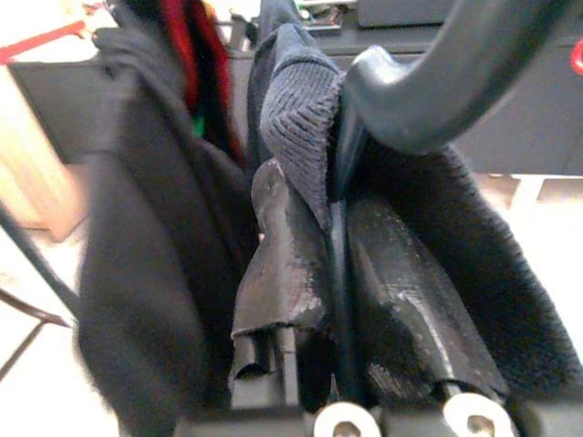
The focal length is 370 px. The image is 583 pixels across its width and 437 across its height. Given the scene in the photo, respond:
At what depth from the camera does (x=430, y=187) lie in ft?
0.245

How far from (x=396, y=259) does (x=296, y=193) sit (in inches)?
0.96

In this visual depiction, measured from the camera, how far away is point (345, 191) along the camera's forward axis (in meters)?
0.072

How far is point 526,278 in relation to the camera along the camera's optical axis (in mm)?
76

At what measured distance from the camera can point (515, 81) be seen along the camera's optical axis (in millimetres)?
46

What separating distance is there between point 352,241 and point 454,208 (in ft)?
0.084

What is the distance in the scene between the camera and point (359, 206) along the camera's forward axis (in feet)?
0.229

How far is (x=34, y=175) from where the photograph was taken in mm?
1003

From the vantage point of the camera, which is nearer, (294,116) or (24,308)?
(294,116)

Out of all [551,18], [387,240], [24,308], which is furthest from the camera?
[24,308]

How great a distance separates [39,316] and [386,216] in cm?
98.0

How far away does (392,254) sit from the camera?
0.060 meters

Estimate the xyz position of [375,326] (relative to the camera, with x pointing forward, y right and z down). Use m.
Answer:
(0.057, 0.013, 0.018)

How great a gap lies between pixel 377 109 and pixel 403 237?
23 mm

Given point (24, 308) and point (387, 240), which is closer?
point (387, 240)

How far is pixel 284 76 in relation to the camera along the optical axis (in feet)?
0.270

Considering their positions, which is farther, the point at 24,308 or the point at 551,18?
the point at 24,308

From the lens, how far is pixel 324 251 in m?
0.066

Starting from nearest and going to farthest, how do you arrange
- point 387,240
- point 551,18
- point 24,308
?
point 551,18 < point 387,240 < point 24,308

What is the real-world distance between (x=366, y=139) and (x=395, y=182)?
1.5 cm

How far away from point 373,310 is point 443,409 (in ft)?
0.053

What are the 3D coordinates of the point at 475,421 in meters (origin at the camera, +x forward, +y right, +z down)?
(0.051, 0.026, 0.029)

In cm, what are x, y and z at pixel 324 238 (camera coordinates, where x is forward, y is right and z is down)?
(6.9, 0.6, 0.5)
